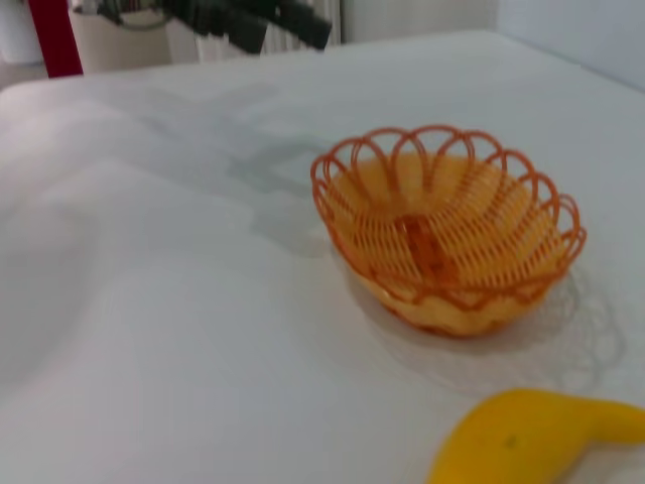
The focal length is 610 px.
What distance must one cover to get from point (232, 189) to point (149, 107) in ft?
0.68

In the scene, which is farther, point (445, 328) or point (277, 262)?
point (277, 262)

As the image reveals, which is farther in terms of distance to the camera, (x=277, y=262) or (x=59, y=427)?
(x=277, y=262)

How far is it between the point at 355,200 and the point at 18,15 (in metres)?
3.85

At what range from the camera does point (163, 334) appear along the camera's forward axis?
0.30m

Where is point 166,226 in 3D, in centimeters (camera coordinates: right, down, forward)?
(-10.3, -1.1, 39.0)

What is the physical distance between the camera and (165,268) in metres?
0.35

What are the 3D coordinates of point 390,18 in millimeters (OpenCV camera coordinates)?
(160, -581, 1589)

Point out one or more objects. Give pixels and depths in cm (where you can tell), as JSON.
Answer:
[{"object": "red post", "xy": [55, 34]}, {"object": "basket", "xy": [454, 237], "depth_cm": 35.1}]

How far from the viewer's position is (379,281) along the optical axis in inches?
10.58

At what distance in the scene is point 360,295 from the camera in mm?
319

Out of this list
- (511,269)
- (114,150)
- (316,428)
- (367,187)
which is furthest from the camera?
(114,150)

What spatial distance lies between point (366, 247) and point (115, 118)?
332mm

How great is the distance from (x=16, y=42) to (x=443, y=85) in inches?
146.72

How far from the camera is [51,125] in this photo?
55.4 centimetres

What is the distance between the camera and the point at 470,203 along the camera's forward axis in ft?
1.21

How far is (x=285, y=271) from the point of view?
0.34 m

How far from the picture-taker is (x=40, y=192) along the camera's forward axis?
1.438ft
